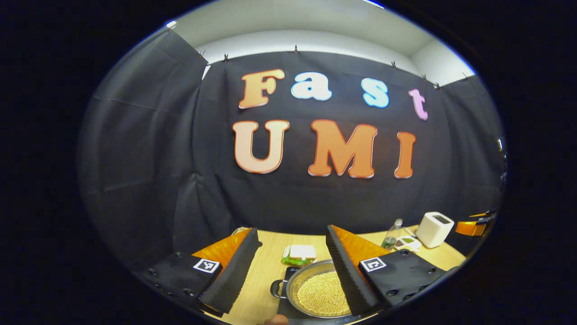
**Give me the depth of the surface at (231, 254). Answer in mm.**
Roughly 82 mm from the viewpoint.

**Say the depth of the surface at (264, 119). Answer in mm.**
Roughly 729 mm from the viewpoint.

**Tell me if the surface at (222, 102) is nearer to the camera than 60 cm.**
No

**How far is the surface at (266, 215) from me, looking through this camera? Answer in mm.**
I'd estimate 782 mm.

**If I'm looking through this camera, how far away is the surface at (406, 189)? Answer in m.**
The camera is 0.635 m from the surface at (406, 189).

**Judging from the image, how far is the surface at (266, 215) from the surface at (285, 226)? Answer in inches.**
Around 5.4 in, point to point.

